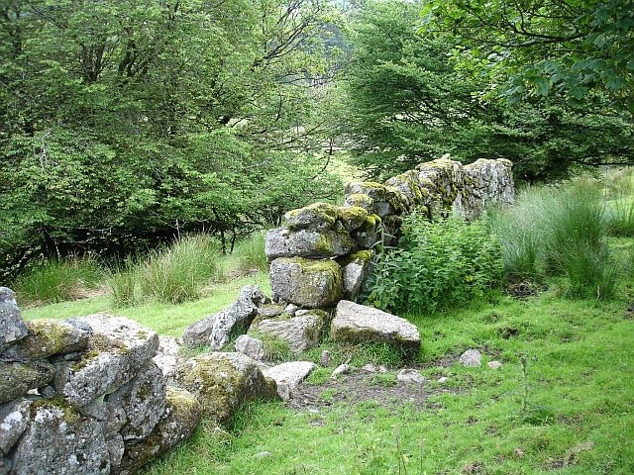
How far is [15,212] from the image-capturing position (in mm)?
10461

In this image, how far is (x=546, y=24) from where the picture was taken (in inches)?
200

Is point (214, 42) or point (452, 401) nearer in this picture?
point (452, 401)

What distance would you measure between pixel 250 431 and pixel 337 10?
16.3 metres

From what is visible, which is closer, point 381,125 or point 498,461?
point 498,461

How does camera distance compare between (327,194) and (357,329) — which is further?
(327,194)

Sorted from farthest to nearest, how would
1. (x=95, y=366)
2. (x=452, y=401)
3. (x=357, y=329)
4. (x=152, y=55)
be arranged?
1. (x=152, y=55)
2. (x=357, y=329)
3. (x=452, y=401)
4. (x=95, y=366)

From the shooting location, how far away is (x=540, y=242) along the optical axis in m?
7.41

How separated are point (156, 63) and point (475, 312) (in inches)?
396

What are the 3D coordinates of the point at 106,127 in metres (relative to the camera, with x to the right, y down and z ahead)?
(-4.79, -2.51, 12.26)

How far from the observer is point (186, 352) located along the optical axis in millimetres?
5887

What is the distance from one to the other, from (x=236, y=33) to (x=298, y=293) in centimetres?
1084

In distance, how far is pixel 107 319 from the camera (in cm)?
353

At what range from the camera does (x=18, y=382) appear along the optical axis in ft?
9.02

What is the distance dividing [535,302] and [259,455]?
164 inches

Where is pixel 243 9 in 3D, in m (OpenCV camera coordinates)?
(-2.06, -6.37, 15.02)

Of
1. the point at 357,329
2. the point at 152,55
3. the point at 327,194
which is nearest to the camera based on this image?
the point at 357,329

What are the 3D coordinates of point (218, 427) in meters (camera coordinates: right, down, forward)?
(-0.70, 1.36, 3.85)

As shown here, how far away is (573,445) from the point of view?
11.0 feet

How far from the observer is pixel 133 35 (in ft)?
38.9

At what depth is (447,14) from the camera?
15.3 feet

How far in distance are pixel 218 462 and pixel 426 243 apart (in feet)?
13.4

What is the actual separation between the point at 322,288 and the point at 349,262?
2.31 ft
